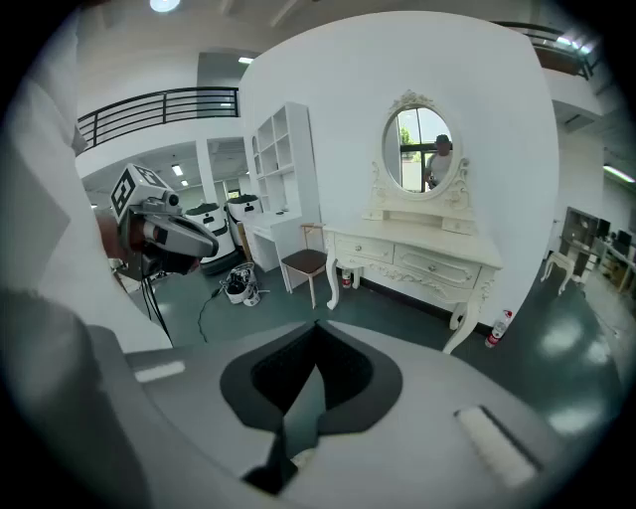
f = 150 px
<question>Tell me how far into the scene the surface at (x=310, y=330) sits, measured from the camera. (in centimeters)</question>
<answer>9.4cm</answer>
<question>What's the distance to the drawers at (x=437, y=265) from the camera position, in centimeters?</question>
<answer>56.4cm</answer>
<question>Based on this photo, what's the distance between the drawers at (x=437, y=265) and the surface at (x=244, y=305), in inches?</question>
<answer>71.1in</answer>
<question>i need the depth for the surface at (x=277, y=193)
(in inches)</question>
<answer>83.2in</answer>
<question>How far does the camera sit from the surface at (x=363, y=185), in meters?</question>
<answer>1.194m</answer>
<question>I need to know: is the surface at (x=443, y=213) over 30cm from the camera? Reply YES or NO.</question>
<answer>YES</answer>
